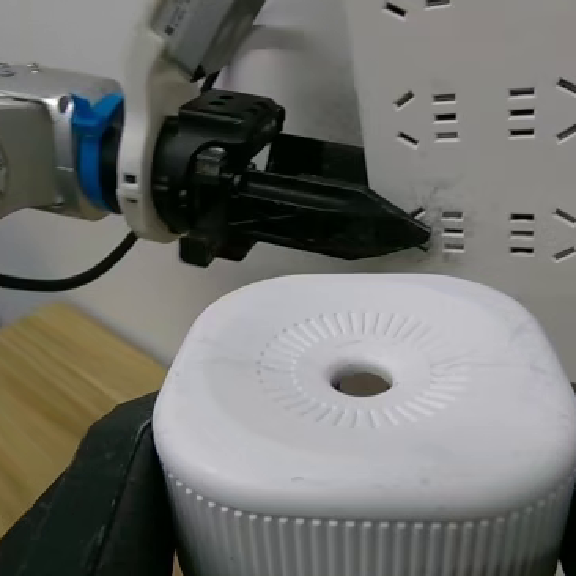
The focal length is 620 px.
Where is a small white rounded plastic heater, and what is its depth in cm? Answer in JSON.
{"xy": [369, 436], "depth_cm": 7.2}
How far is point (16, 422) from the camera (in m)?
0.52
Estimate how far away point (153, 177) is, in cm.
23.4
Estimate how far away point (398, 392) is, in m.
0.08
